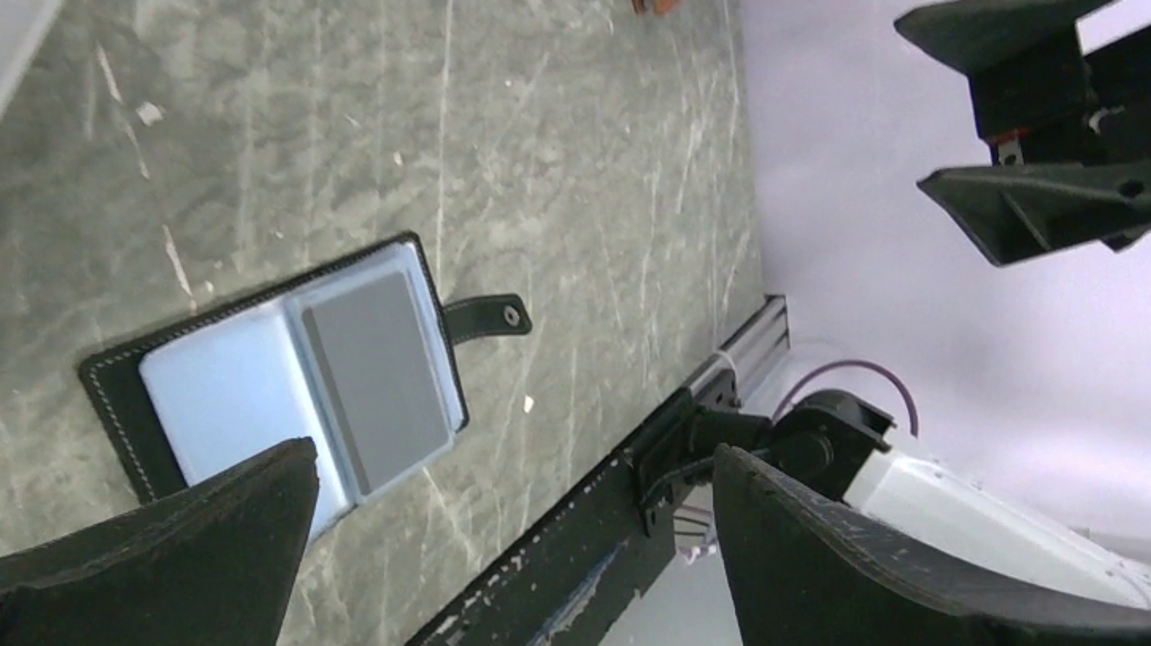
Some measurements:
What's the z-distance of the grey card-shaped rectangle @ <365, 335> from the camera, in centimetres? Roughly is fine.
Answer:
Roughly 29 cm.
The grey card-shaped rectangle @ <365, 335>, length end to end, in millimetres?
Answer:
That's around 84 mm.
